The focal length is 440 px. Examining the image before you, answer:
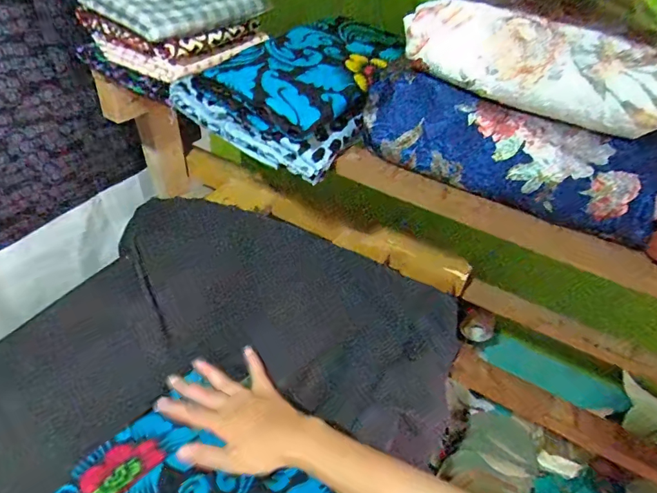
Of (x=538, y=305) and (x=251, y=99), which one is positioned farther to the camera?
(x=538, y=305)

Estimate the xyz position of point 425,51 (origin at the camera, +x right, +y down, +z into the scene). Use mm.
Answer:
(91, -184, 418)

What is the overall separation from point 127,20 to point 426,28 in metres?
0.33

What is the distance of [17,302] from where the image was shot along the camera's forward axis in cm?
75.4

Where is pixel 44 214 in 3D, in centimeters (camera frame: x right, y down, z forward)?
(-46.4, -5.3, 72.1)

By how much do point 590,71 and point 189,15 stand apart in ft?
1.38

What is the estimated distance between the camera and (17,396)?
1.616ft

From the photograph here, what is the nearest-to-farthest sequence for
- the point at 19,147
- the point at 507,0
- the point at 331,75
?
the point at 507,0
the point at 331,75
the point at 19,147

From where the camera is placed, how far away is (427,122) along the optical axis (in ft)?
1.43

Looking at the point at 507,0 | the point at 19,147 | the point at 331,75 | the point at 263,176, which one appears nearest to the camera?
the point at 507,0

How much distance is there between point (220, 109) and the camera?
485 mm

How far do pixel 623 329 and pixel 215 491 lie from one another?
0.53 metres

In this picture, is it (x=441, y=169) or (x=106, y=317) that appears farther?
(x=106, y=317)

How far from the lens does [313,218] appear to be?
0.76 meters

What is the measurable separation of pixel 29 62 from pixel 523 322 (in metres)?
0.80

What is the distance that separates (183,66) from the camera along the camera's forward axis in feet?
1.72

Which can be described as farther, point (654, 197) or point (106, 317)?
point (106, 317)

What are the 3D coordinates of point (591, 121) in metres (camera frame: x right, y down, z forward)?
(0.229, -0.109, 0.388)

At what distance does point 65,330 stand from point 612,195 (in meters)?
0.61

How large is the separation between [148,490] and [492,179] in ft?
1.42

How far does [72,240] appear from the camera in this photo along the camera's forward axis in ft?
2.62

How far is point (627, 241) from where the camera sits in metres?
0.41

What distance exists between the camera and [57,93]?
2.145ft
